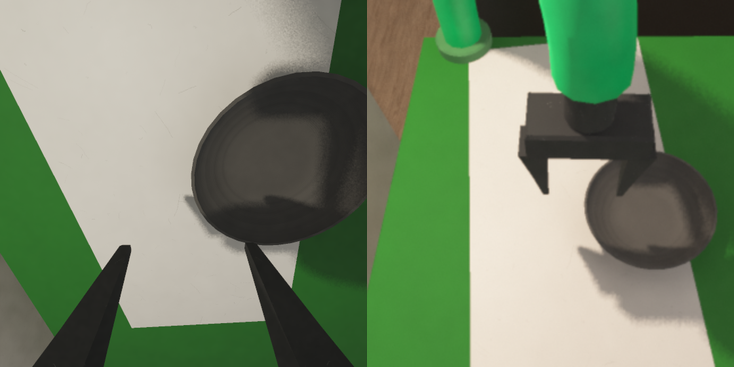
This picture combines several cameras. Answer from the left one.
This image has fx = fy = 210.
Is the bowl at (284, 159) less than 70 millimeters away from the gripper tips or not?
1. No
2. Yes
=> 1
